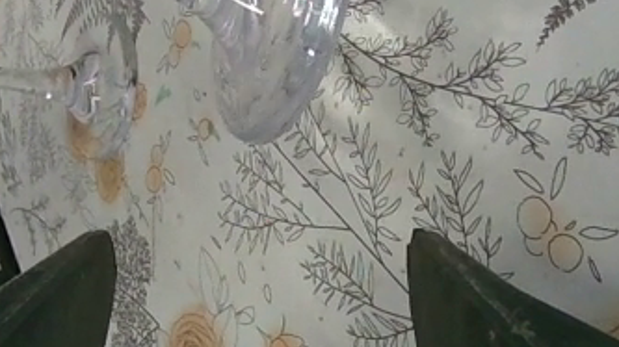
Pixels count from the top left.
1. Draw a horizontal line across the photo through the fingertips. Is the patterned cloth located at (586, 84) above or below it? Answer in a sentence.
The patterned cloth located at (586, 84) appears above the fingertips in the photo.
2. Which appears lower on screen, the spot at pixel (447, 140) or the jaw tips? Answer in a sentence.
The jaw tips are lower in the picture.
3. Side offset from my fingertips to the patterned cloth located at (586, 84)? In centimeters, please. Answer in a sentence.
For the fingers to line up with the patterned cloth located at (586, 84), the hand should shift 7.0 cm to the right.
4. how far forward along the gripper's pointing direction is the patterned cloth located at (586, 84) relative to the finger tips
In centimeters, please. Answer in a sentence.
The patterned cloth located at (586, 84) lies ahead of the gripper tips, along the gripper axis, by 3.1 cm.
